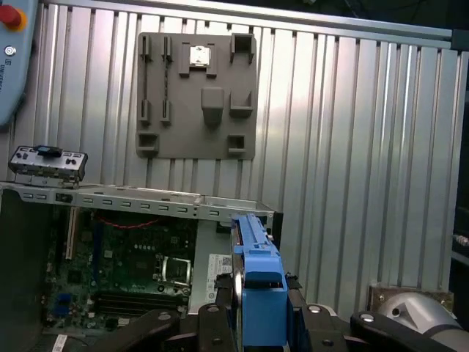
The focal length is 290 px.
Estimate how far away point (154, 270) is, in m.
0.489
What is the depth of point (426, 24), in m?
1.371
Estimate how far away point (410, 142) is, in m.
0.536
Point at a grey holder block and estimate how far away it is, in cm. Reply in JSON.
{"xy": [212, 95], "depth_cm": 37.0}
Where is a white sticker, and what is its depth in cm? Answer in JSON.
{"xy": [218, 262], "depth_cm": 35.8}
